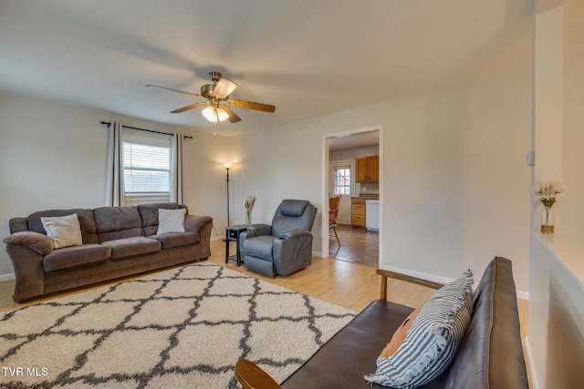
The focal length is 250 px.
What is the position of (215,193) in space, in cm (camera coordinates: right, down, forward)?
(-169, -2, 555)

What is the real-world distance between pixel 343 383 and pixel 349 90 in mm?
2962

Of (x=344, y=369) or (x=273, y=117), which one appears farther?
(x=273, y=117)

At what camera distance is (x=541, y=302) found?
1.41 meters

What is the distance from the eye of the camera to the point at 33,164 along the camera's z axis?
11.1 ft

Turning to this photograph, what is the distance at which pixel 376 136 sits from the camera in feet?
19.2

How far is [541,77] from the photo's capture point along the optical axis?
1.62 m

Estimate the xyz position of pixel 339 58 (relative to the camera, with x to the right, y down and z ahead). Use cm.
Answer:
(44, -126, 233)

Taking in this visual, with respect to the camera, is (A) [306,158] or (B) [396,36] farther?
(A) [306,158]

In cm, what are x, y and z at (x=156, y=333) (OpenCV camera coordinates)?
(-107, 110, 198)

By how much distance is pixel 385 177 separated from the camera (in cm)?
351

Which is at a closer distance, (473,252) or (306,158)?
(473,252)

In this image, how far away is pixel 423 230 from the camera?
3.20 meters

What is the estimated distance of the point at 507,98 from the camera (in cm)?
262

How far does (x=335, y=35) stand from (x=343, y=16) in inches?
8.2

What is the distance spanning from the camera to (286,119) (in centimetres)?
438

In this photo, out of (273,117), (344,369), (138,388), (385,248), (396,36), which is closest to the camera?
(344,369)

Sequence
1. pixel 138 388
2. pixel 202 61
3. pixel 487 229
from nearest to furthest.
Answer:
pixel 138 388, pixel 202 61, pixel 487 229

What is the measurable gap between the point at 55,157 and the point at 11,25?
224 cm

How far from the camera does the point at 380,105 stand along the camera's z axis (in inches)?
139

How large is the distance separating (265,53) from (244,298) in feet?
7.82

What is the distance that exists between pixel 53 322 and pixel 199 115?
3.12 m

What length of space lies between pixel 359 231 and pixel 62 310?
592 centimetres
